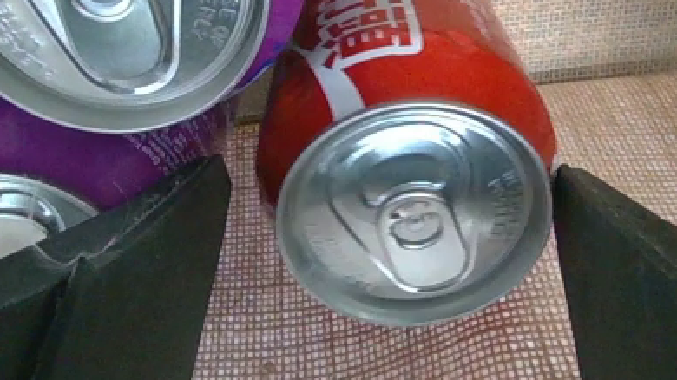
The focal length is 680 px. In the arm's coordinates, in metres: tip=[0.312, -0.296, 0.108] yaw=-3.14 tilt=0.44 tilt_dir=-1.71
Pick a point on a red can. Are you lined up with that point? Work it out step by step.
Red can: pixel (407, 141)
Where the gripper would land: (387, 174)
Offset right in the image ~ 0.002 m
Offset up in the image ~ 0.021 m
Image right, in the arm's axes = (cos(yaw), sin(yaw)) = (cos(-3.14), sin(-3.14)) = (-1.000, -0.002)
Image up, in the arm's axes = (-sin(yaw), cos(yaw)) = (0.002, -1.000)
Move = offset right * image right + offset up * image up = 0.002 * (-1.000, -0.002) + 0.021 * (0.002, -1.000) = (-0.002, -0.021) m
Target = tip + move = (0.312, -0.296) + (-0.002, -0.021) = (0.310, -0.317) m
Length of the move = sqrt((-0.002)**2 + (-0.021)**2) = 0.021 m
Lined up (within 0.02 m)? 0.021 >= 0.02, so no
